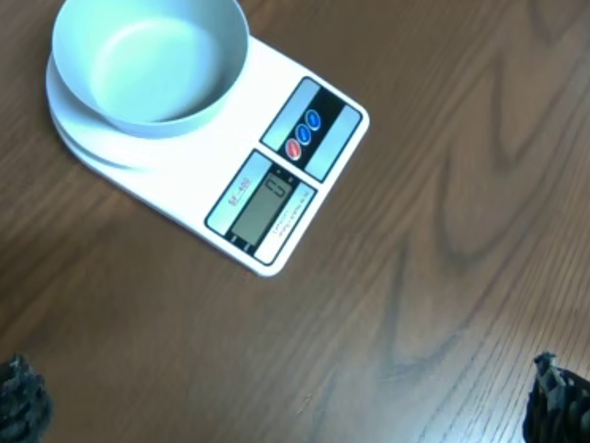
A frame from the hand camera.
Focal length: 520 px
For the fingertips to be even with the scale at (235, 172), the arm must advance 0.269 meters.
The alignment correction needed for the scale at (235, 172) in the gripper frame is 0.040 meters left and 0.061 meters down.
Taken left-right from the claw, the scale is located 0.040 meters left.
